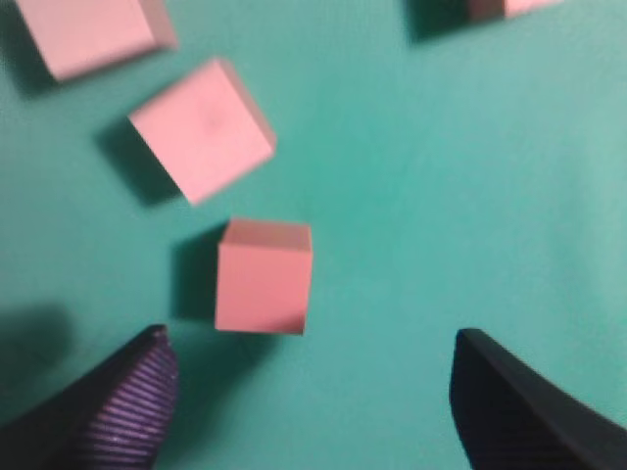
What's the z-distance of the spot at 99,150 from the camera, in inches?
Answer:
6.6 inches.
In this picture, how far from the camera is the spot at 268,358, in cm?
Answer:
20.1 centimetres.
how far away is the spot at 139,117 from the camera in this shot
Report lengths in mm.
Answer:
137 millimetres.
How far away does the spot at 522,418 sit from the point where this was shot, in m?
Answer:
0.084 metres.
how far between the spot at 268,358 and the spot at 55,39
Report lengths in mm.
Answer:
137 millimetres.
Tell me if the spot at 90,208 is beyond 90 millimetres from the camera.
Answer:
Yes.
